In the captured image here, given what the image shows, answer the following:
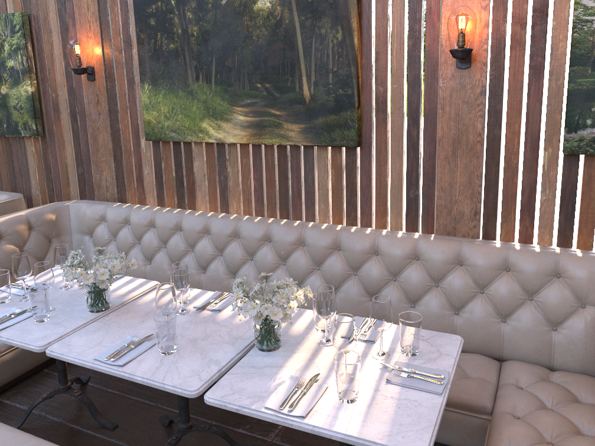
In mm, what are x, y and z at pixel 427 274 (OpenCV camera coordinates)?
(725, 284, 2948)

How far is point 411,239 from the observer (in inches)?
118

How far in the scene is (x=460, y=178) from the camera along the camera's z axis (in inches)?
116

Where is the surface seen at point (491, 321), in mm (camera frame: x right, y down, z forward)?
(1021, 517, 2782)

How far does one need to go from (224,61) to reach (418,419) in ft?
8.17

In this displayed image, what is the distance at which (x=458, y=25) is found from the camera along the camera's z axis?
2.58 m

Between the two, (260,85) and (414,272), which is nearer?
(414,272)

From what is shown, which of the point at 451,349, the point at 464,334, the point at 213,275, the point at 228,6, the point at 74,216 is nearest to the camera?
the point at 451,349

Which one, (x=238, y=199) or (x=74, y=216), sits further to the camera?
(x=74, y=216)

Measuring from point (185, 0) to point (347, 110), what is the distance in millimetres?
1341

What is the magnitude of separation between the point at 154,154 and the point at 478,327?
2.54 metres

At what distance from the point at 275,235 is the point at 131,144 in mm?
1469

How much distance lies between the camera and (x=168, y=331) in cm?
214

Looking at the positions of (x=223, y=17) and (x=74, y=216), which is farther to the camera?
(x=74, y=216)

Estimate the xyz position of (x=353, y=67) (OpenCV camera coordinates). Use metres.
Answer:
(0.32, -0.90, 2.99)

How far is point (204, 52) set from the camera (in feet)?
11.1

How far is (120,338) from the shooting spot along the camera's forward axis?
7.63 feet

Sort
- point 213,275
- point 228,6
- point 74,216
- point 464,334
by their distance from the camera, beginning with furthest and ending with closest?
point 74,216, point 213,275, point 228,6, point 464,334

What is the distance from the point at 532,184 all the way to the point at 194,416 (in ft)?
7.24

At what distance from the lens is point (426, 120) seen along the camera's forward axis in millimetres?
2957

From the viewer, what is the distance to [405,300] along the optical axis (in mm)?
2995

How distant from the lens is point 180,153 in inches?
149

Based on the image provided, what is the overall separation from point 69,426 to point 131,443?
1.33 feet
